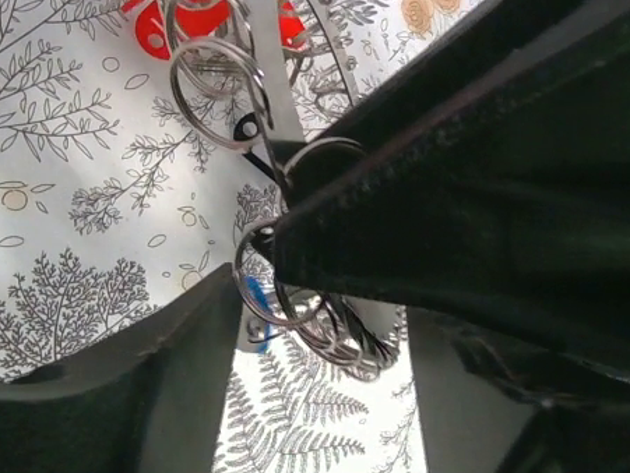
The 3D distance between point (41, 165) and point (351, 42) comes to 17.4cm.
In the real scene, point (55, 87) and point (421, 244) are separated by 16.3cm, point to point.
The depth of point (421, 244) is 8.7cm.
Point (506, 269) has a depth from the camera of 8.6cm.
The straight-line distance between point (16, 137) and point (116, 417) is 15.5cm.
Measured from the camera, point (16, 137) is 18.5cm away.
